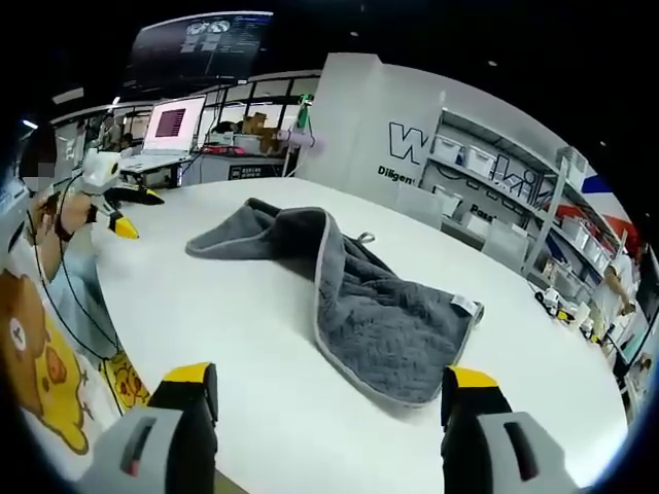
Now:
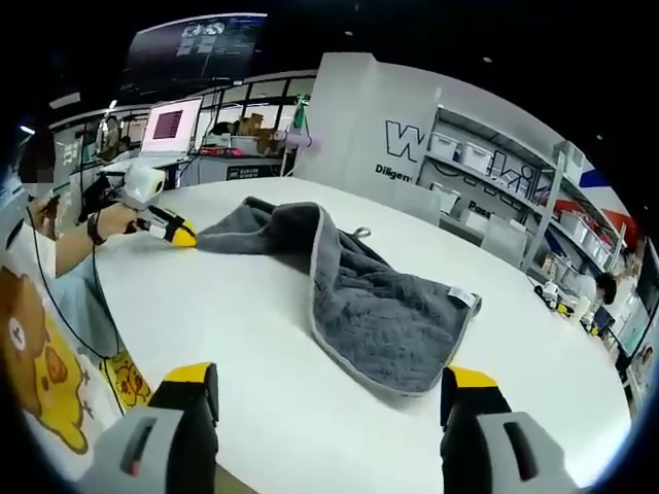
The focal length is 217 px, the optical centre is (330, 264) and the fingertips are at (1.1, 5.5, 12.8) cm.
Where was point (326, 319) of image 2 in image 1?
[330, 328]
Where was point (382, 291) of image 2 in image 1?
[386, 299]
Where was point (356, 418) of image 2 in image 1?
[358, 427]
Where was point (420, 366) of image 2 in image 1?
[423, 376]
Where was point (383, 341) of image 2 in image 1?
[386, 350]
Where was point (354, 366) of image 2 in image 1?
[357, 376]
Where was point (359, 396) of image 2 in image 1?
[361, 405]
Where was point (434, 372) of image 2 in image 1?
[436, 381]
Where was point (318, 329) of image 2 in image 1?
[322, 338]
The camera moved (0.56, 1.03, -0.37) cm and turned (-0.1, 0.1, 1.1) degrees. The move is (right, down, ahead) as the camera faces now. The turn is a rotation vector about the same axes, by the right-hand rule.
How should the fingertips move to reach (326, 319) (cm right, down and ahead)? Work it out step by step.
Match in image 1: (330, 328)
Lens distortion: small
With the camera's turn undone = (330, 328) rotated by (0.1, -0.1, -1.1) degrees = (331, 328)
Parallax in y = 328 − 319 = 9 px, too small to triangulate
Depth by eye ≈ 27.2 cm
Right of the camera = (x − centre x) × depth ÷ focal length = (326 − 330) × 27.2 ÷ 217 = -0.5 cm
Down from the camera = (y − centre y) × depth ÷ focal length = (319 − 264) × 27.2 ÷ 217 = 6.9 cm
Offset = (right, down, depth) − fingertips = (-0.5, 6.9, 27.2) − (1.1, 5.5, 12.8) = (-1.6, 1.4, 14.4) cm
Is that point where the fingertips would close? no
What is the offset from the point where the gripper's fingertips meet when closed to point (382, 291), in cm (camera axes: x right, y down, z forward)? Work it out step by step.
Match in image 1: (386, 299)
Lens distortion: small
With the camera's turn undone = (386, 299) rotated by (0.1, -0.1, -1.1) degrees = (386, 298)
Parallax in y = 298 − 291 = 7 px, too small to triangulate
Depth by eye ≈ 35.1 cm
Right of the camera ≈ 8.5 cm
Down from the camera ≈ 4.5 cm
Offset = (right, down, depth) − fingertips = (8.5, 4.5, 35.1) − (1.1, 5.5, 12.8) = (7.4, -1.0, 22.3) cm
Is that point where the fingertips would close? no
